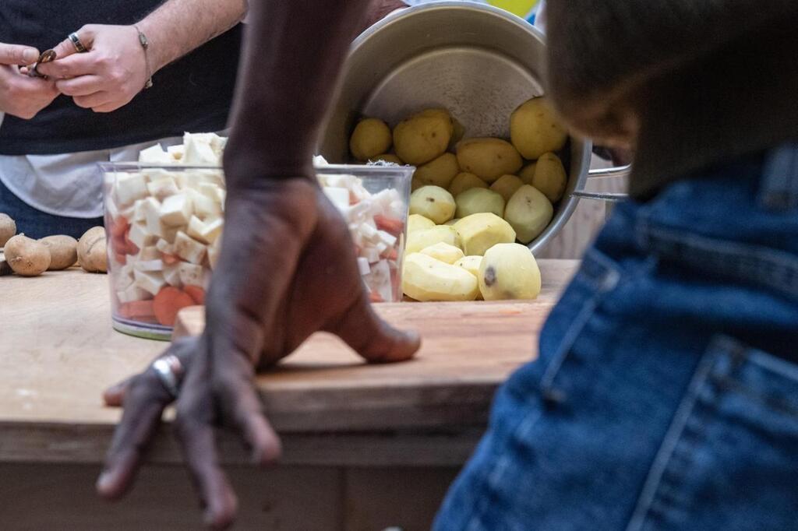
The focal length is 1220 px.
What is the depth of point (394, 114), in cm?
155.1
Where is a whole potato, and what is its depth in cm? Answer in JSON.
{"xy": [489, 158], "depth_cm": 145.3}
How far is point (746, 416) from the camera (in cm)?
67.5
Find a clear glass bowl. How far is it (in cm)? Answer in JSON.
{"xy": [193, 230], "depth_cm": 97.4}
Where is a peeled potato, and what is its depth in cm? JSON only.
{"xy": [436, 279], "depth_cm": 117.2}
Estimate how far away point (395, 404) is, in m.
0.804
